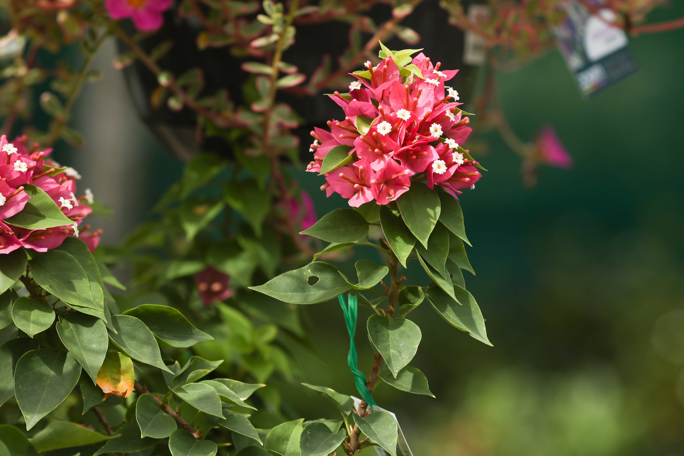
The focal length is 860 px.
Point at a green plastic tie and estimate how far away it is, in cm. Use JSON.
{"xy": [352, 346], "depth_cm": 63.0}
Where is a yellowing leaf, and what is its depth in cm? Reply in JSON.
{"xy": [116, 375], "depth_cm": 60.2}
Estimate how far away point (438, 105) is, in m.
0.593
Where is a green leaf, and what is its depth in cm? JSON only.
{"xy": [306, 284], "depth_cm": 59.1}
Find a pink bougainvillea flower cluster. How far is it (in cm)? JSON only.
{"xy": [397, 133], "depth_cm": 58.5}
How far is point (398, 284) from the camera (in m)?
0.621
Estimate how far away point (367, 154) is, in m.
0.586
